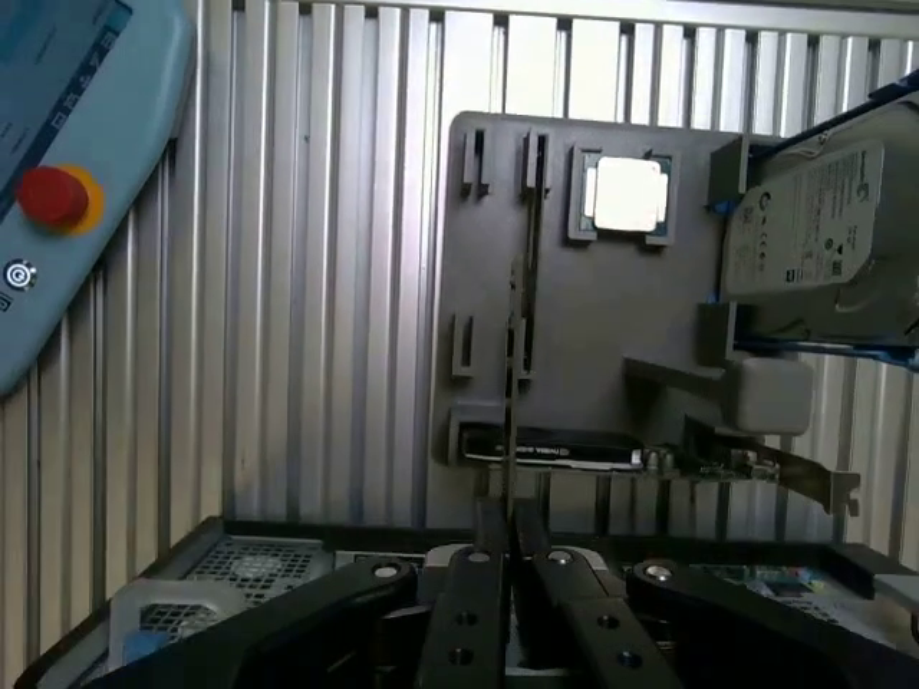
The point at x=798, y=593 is five centimetres above the table.
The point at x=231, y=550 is two centimetres above the table.
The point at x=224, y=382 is zero centimetres above the table.
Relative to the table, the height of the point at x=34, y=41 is four centimetres.
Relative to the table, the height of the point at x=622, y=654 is twenty-eight centimetres.
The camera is thirty-five centimetres above the table.
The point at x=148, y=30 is four centimetres above the table.
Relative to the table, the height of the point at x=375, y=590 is twenty-six centimetres.
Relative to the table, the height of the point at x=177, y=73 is four centimetres.
